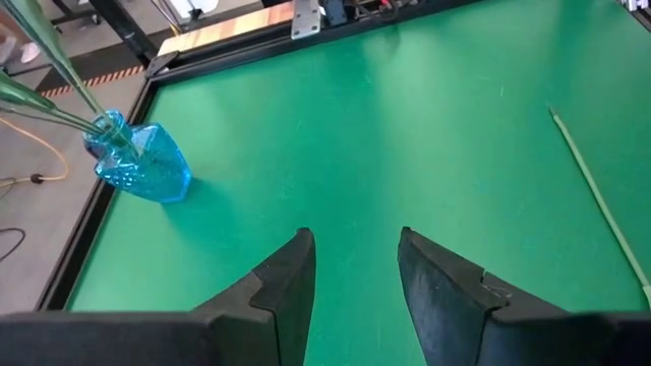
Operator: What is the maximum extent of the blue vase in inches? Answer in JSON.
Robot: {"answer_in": 4.9}
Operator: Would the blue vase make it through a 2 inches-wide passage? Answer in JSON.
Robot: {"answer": false}
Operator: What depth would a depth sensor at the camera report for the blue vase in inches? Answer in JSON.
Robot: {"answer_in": 14.4}
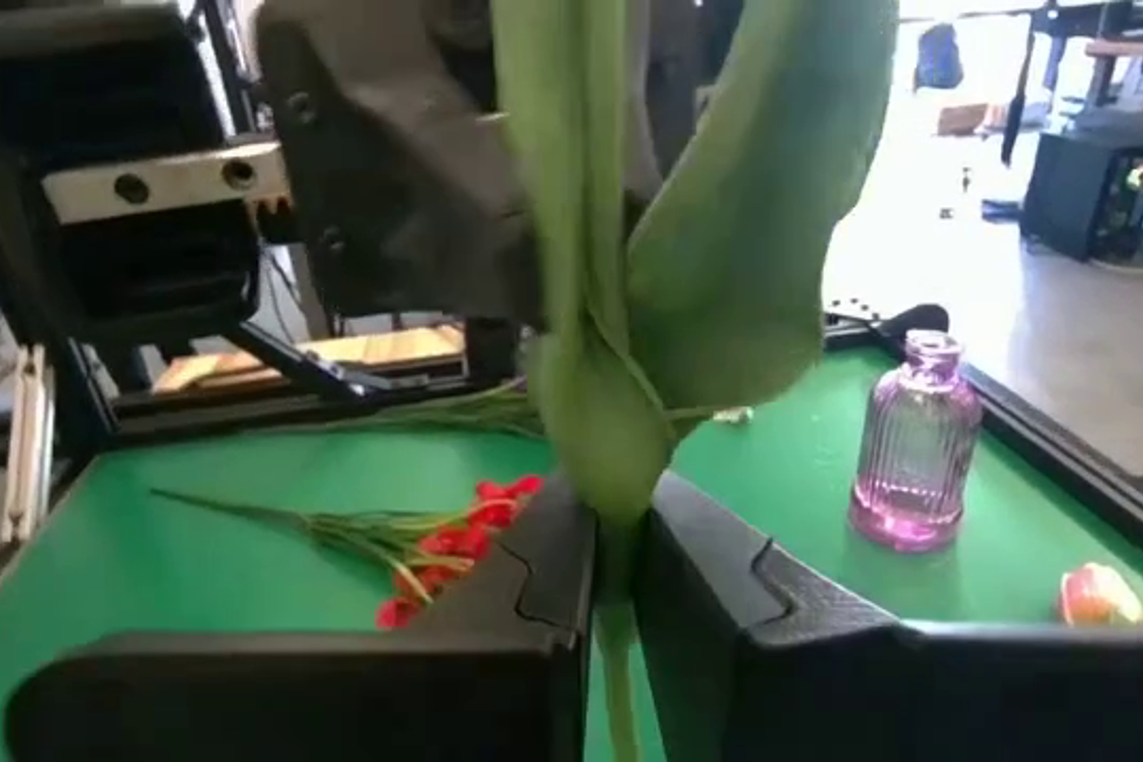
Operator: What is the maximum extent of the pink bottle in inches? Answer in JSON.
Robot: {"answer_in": 5.2}
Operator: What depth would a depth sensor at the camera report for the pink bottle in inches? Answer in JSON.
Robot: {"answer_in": 15.4}
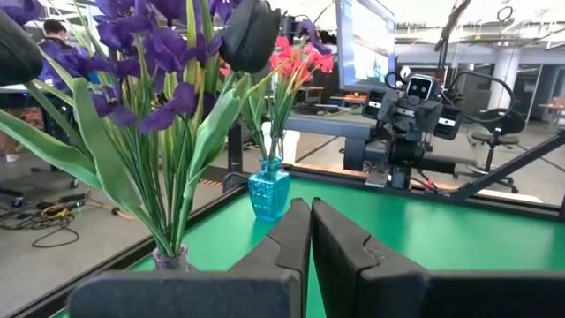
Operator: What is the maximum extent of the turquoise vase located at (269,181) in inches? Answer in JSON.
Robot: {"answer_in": 4.9}
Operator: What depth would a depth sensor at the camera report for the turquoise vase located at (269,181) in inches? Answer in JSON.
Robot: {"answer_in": 22.0}
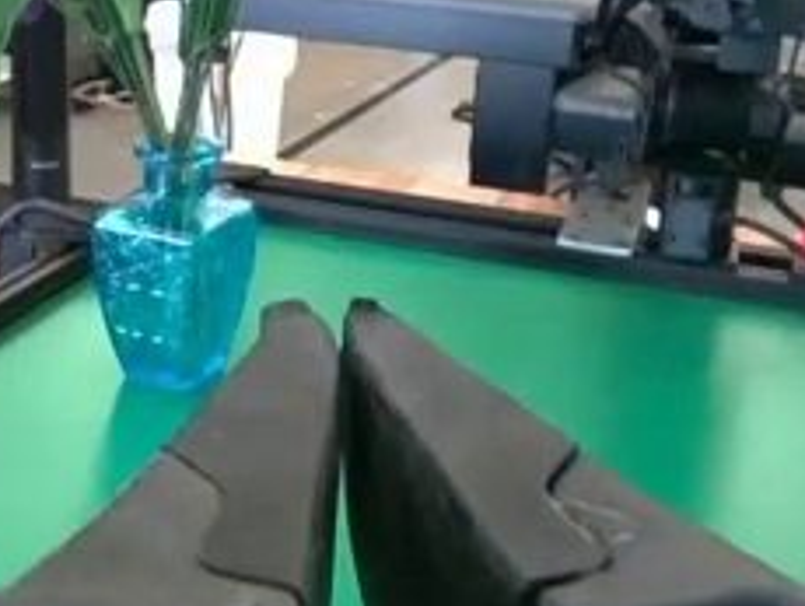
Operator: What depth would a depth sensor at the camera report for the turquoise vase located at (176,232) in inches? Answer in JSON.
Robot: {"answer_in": 22.1}
